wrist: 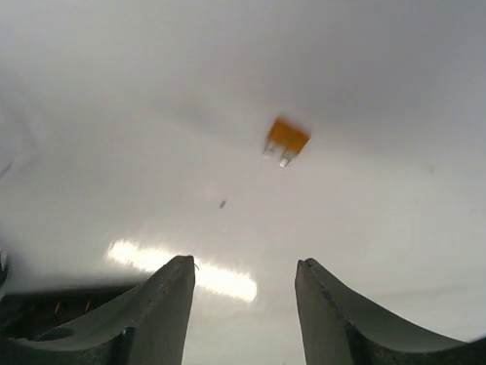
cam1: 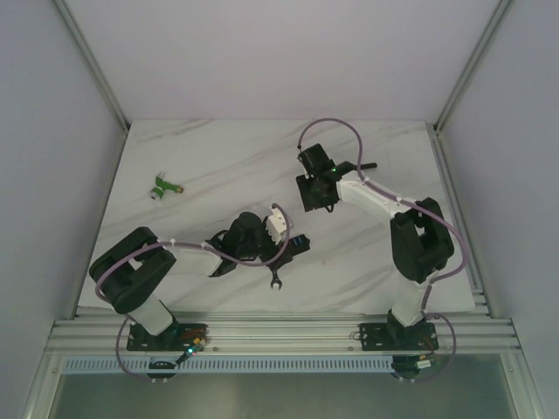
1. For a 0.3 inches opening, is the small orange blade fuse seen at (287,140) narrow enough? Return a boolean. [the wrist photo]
false
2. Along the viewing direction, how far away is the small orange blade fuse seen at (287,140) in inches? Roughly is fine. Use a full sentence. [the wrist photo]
Looking through the camera, the small orange blade fuse seen at (287,140) is about 8 inches away.
